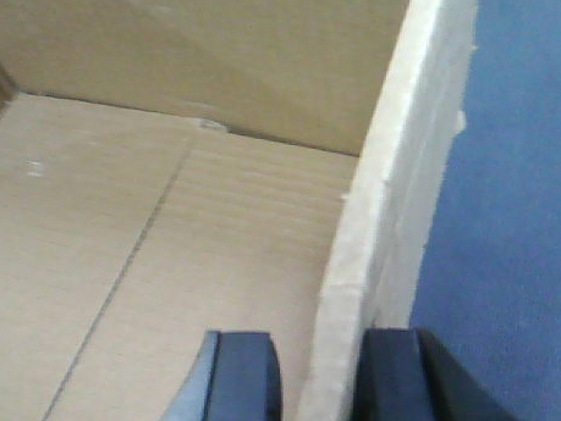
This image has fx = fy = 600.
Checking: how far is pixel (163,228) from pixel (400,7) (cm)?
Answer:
17.9
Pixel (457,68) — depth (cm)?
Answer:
19.3
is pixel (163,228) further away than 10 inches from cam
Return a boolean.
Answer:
true
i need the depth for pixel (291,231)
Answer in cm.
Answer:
33.0
